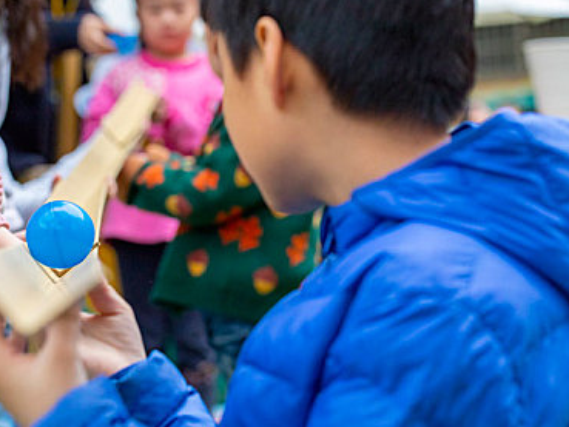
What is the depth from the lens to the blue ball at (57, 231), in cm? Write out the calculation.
Edge pixels: (25, 234), (96, 234)
Physical size parallel to the image plane ≈ 6.4 cm
Size in the image = 96 − 25 = 71 px
Focal length ≈ 1060 px
Depth = focal length × physical size / size in the image = 1060 × 6.4 / 71 = 95.5 cm
